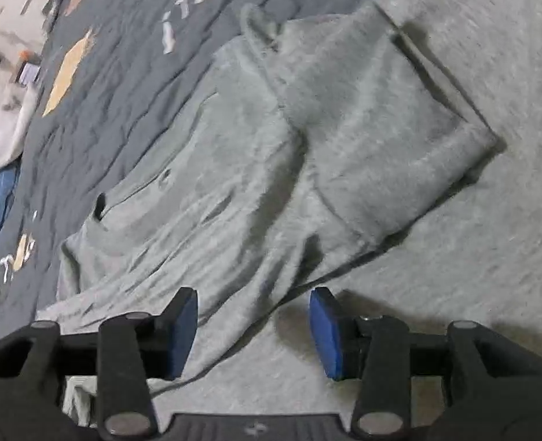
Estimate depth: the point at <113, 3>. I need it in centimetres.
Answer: 69
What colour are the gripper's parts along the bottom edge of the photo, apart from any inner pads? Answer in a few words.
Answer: Black
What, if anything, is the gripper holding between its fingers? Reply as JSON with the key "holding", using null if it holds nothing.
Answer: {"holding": null}
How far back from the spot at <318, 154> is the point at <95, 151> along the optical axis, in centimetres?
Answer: 29
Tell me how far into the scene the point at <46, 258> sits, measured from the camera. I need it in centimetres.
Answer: 50
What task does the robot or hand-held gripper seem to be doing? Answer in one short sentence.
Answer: It seems to be handling cloth, perhaps to pick up or fold a piece of fabric.
